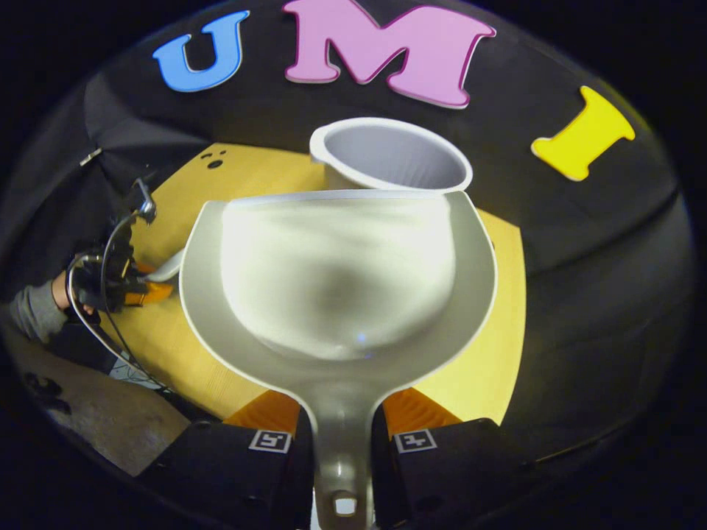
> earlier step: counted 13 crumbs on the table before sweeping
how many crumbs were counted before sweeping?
13 crumbs
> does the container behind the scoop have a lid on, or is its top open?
open, no lid on
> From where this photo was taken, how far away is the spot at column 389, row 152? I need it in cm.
It's 40.9 cm away.
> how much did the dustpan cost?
can't tell from the photo
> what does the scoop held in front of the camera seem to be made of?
it looks like it's made of smooth plastic.
